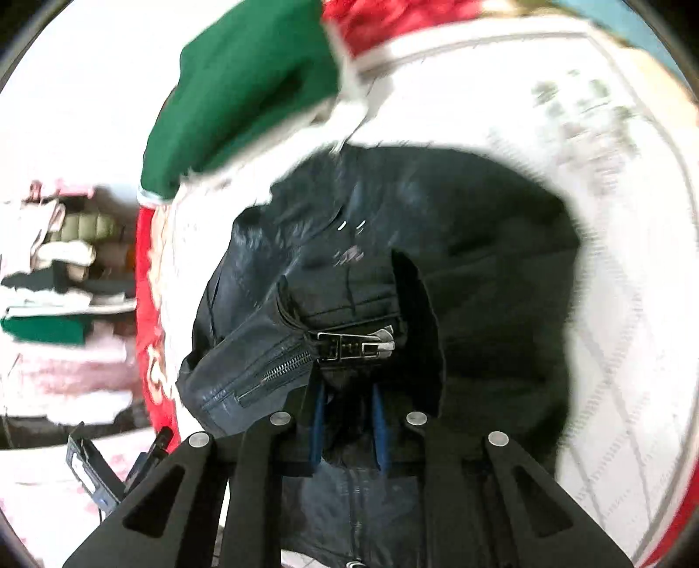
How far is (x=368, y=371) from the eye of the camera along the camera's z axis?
0.104 meters

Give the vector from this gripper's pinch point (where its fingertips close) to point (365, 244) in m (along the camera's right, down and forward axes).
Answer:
(0.011, -0.069, 0.048)

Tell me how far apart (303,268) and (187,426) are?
0.385 m

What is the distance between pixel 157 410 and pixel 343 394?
1.936 ft

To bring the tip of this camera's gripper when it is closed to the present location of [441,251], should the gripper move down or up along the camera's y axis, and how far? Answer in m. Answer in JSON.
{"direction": "up", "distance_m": 0.062}

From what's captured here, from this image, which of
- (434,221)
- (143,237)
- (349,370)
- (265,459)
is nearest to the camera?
(265,459)

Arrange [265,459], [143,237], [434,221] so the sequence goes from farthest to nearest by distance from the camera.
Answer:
1. [143,237]
2. [434,221]
3. [265,459]

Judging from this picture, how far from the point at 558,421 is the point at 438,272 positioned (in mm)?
122

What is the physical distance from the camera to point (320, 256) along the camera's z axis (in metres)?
0.197

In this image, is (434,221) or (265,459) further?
(434,221)

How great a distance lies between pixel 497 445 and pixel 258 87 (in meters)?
0.258

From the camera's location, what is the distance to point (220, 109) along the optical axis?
17.2cm

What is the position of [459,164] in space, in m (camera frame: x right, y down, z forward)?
(0.072, -0.083, 0.148)

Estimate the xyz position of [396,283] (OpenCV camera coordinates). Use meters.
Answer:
(0.020, -0.004, 0.109)

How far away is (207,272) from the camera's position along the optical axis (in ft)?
1.020

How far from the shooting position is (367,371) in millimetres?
104

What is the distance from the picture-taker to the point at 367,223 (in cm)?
17.7

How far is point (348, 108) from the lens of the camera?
8.20 inches

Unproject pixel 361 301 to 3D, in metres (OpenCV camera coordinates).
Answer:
(0.006, 0.003, 0.110)

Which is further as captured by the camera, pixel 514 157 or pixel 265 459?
pixel 514 157

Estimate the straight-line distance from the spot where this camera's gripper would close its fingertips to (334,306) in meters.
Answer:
0.037

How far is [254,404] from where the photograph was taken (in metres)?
0.148

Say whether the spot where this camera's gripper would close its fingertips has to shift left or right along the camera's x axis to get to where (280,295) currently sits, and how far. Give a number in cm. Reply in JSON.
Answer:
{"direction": "left", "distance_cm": 2.9}

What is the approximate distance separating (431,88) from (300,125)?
0.427ft

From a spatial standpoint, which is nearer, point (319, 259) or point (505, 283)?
point (505, 283)

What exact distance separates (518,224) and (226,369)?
0.202m

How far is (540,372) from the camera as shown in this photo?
0.399ft
